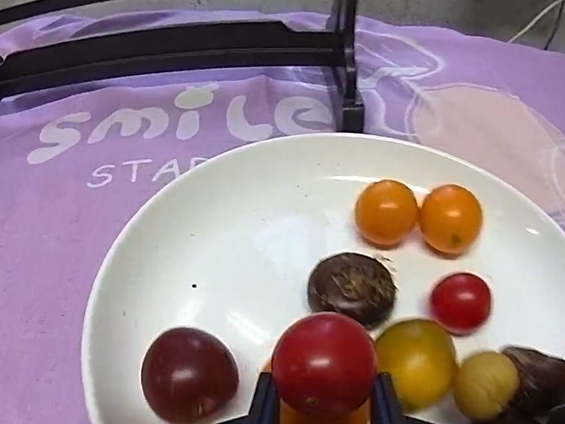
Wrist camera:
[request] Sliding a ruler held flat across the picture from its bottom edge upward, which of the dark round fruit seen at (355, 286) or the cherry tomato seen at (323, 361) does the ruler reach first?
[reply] the cherry tomato
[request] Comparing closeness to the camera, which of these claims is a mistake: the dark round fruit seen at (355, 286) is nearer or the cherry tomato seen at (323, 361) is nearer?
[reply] the dark round fruit is nearer
